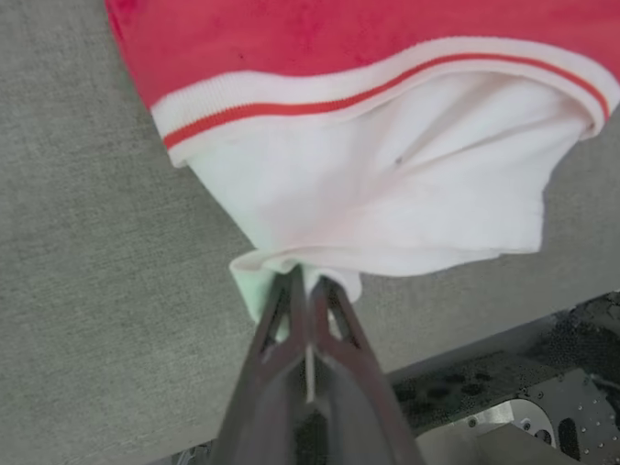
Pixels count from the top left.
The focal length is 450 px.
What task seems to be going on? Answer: Handling or folding a garment
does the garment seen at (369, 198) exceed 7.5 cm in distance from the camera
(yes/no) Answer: yes
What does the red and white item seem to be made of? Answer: It seems to be made of soft knit fabric.
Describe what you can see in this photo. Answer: A gripper reaches in from the bottom and pinches the edge of a red and white piece of clothing that has a striped ribbed band. The cloth is spread over a plain grey surface. Dark metal and machine parts are visible in the bottom right corner.
